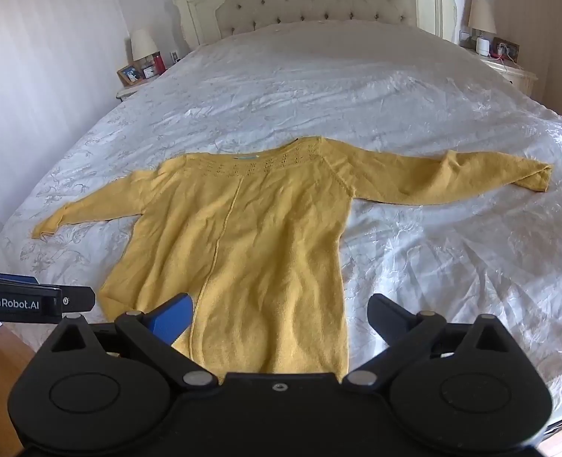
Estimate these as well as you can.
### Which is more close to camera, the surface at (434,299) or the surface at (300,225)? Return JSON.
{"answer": "surface at (434,299)"}

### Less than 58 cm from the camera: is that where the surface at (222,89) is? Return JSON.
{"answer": false}

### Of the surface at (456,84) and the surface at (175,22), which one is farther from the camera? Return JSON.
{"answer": "surface at (175,22)"}

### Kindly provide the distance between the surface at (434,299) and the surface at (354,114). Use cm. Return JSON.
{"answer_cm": 50.3}

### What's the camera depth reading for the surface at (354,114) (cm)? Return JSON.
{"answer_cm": 63.3}

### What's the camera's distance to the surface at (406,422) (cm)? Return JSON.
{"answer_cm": 4.0}

